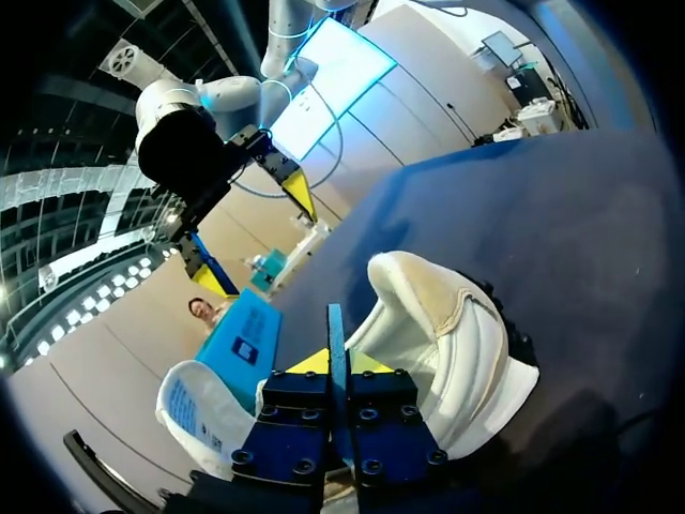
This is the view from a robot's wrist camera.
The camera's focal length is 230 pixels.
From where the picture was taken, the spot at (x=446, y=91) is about 1620 mm away.
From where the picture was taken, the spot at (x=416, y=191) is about 487 mm away.
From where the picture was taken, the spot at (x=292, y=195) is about 160 mm away.
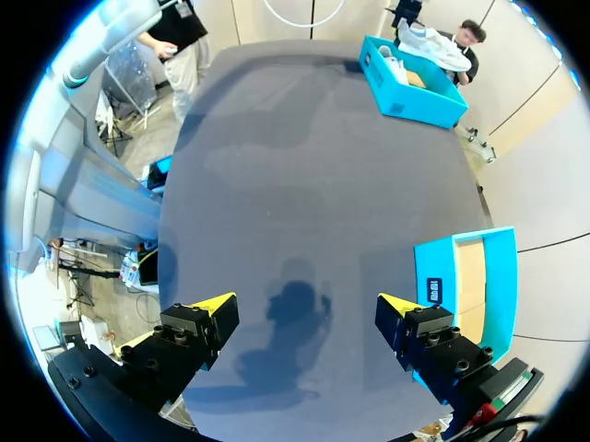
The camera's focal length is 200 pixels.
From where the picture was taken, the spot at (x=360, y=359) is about 360 mm away.
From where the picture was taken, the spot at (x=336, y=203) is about 435 mm away.
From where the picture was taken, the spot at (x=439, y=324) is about 65 mm away.
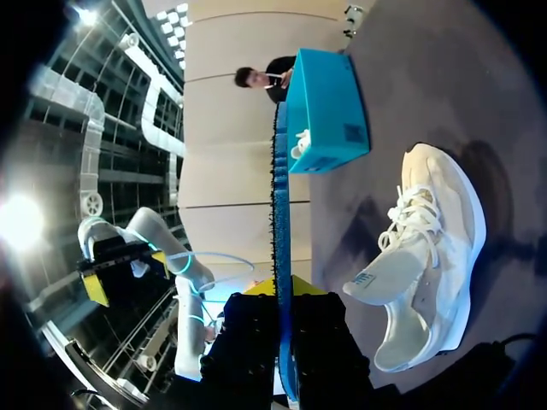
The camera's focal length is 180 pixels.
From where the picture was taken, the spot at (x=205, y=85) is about 1456 mm away.
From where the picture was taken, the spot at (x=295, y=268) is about 2068 mm away.
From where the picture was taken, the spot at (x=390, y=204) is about 307 mm away.
